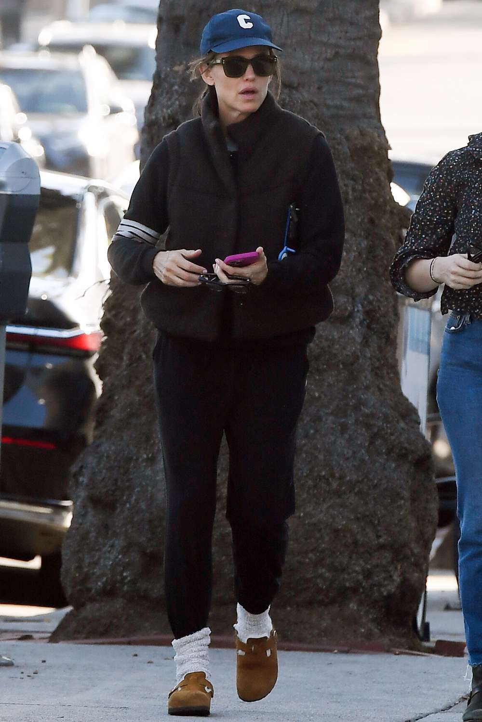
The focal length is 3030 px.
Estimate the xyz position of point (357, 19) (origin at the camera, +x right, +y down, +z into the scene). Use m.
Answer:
(0.45, -1.34, 11.83)

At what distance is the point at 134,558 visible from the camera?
1142cm

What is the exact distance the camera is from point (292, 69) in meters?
11.7

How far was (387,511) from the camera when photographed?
11.4 m

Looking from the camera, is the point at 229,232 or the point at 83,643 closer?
the point at 229,232

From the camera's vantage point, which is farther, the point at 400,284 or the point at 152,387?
the point at 152,387

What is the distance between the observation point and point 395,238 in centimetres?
1212

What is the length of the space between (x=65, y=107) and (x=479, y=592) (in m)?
28.2

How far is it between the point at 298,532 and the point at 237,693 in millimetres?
2615

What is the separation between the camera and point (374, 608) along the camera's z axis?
37.3 feet

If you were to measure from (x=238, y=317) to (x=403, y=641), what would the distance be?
11.7 ft

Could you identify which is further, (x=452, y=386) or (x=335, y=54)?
(x=335, y=54)

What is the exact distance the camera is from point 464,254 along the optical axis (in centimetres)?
787

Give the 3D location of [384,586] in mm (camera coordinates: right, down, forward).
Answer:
(536, 844, 11312)

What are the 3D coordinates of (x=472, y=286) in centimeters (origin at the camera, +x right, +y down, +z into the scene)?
(60, -19, 784)

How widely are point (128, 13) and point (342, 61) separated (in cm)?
6154

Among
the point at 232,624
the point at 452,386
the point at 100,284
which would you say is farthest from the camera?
the point at 100,284

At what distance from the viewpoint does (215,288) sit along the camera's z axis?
790 centimetres

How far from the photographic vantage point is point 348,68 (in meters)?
11.8

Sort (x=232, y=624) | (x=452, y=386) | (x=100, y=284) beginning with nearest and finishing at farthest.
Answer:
1. (x=452, y=386)
2. (x=232, y=624)
3. (x=100, y=284)

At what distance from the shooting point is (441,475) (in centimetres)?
1592

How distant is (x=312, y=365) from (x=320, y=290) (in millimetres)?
3250

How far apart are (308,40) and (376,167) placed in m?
0.59
